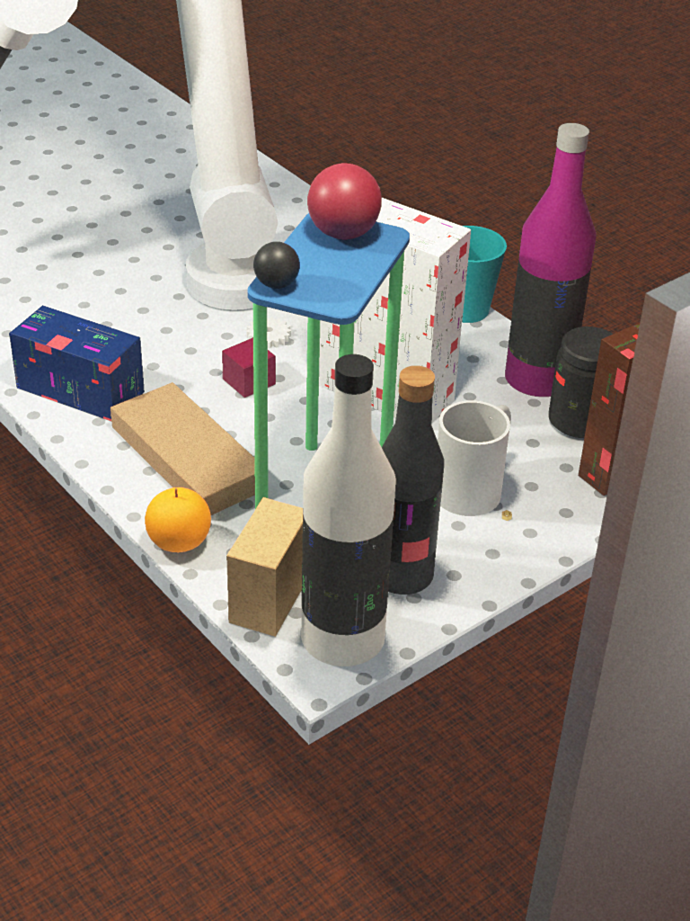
Input: how far apart the bottle seen at (347,528) and pixel (39,263)
Answer in meters. Reply in plain English.
Output: About 0.76 m, straight-line.
Input: Answer this for the image: the bottle seen at (347,528) closer to the camera than the box seen at (76,362)? (yes/no)
Output: yes
Input: From this vantage point, how far off is pixel (223,803) (meters)? Reply in plain English.
Output: Pixel (223,803) sits about 2.22 m away.
Input: From the camera's point of view, which is nearer: the cube seen at (243,367) or the ball seen at (276,264)? Reply in plain English.
Output: Looks like the ball.
Input: Is it the case that pixel (398,564) lies farther from the camera than pixel (510,303)? (yes/no)
Output: no
Input: Estimate the distance that separates the cube seen at (243,367) and the box seen at (76,362). Answer in meters. Reply in plain English.
Output: Close to 0.17 m.
Input: For this image, determine the depth of pixel (349,418). Answer in meters. Reply in plain English.
Output: Close to 1.15 m.
